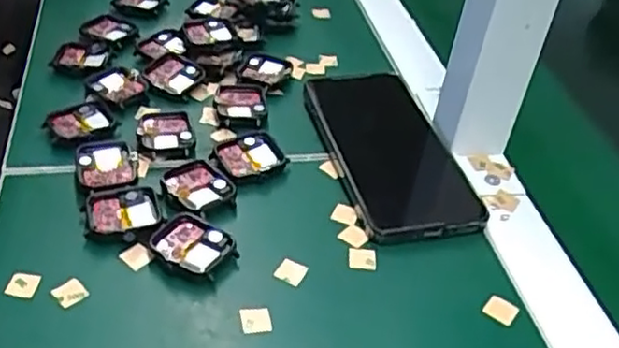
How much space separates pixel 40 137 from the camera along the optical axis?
465 mm

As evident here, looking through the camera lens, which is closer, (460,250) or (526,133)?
(460,250)

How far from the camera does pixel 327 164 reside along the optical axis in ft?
1.562

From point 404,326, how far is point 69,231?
203 mm

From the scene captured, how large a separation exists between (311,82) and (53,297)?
27.0cm

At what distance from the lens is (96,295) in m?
0.372

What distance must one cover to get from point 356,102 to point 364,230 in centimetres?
14.6

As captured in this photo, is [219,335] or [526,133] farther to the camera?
[526,133]

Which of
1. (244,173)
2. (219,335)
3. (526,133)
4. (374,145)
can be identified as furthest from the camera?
(526,133)

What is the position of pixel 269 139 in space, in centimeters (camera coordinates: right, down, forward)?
(-2.8, -2.4, 47.8)

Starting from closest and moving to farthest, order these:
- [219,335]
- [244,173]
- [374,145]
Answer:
[219,335], [244,173], [374,145]

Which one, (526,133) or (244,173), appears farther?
(526,133)

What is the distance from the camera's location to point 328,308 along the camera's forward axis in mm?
384

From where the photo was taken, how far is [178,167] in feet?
1.460

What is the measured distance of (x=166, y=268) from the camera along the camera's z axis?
38.6 cm

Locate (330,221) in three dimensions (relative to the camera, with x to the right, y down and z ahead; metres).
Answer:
(0.013, 0.029, 0.434)

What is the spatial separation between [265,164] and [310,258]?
0.084m

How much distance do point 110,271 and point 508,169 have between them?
271 mm

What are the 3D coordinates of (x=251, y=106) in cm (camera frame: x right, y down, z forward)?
(-4.3, -5.0, 51.0)

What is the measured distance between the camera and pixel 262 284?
0.392m

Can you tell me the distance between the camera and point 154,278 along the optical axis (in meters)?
0.388

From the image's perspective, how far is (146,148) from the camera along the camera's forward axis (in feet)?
1.514

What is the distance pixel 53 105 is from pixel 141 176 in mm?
101
